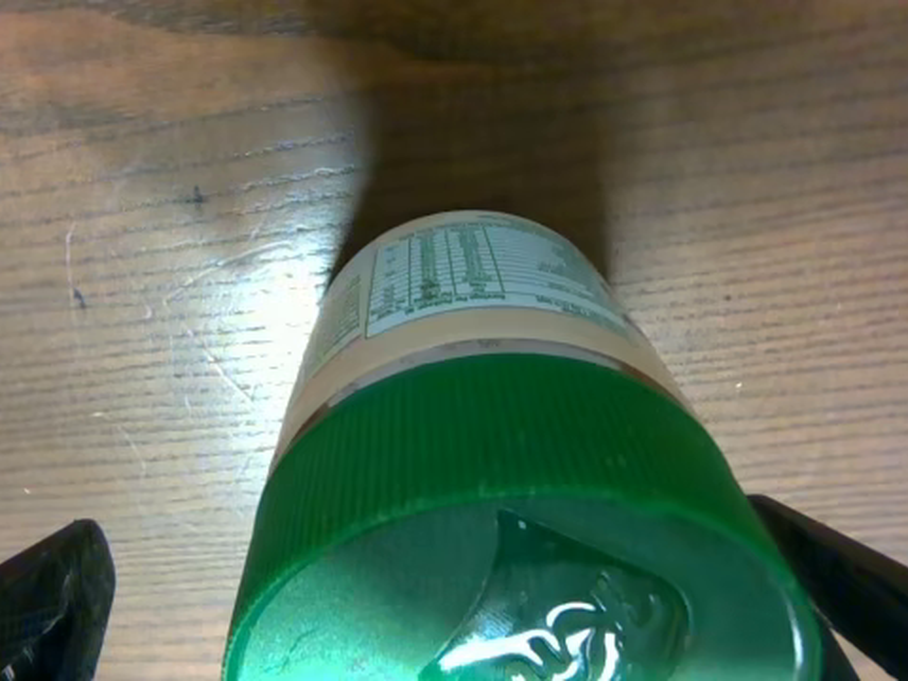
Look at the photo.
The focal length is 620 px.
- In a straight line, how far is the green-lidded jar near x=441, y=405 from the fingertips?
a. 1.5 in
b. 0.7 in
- a
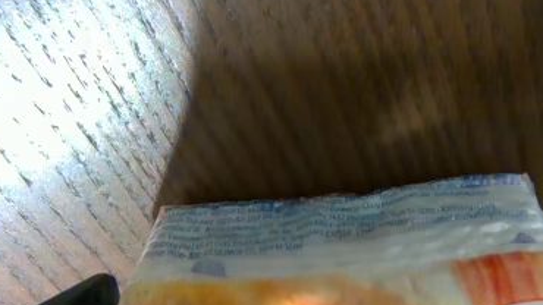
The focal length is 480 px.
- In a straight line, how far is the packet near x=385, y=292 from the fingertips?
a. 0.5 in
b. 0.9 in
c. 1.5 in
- b
